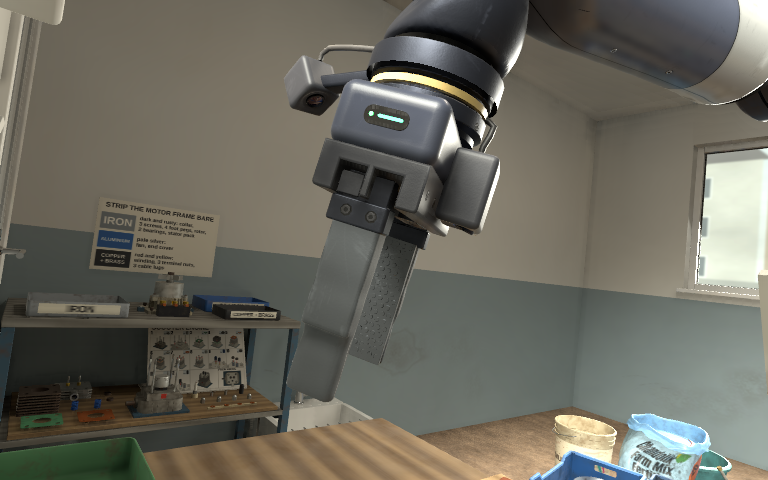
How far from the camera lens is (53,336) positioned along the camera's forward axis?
5.980 feet

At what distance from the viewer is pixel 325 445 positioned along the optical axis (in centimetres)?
68.4

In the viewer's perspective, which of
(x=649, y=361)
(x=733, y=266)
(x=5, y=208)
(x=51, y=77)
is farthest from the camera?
(x=733, y=266)

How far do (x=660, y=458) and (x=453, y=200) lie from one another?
266.7 cm

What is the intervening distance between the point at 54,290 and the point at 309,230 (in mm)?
1166

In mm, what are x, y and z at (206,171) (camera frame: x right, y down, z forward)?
(-842, -325, 2170)

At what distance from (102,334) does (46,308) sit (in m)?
0.543

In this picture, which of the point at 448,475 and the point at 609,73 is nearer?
the point at 448,475

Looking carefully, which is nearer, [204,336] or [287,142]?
[204,336]

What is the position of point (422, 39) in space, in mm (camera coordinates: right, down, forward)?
(17, -89, 203)

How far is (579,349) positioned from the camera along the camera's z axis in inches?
167.26

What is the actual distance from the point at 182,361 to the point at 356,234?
206.8 centimetres

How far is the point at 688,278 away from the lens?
370.0cm

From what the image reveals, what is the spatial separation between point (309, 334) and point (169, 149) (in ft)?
7.043

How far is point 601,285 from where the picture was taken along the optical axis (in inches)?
163.81

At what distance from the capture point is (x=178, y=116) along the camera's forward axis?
208.8 centimetres

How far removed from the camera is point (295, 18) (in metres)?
2.433

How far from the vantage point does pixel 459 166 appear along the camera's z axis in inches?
8.41

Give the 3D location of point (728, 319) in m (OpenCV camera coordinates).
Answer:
(2.554, 0.589, 3.390)

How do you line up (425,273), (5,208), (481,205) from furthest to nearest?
(425,273) → (5,208) → (481,205)

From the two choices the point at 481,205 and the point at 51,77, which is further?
the point at 51,77

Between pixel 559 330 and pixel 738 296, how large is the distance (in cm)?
132.1

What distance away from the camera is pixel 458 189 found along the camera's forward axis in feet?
0.698
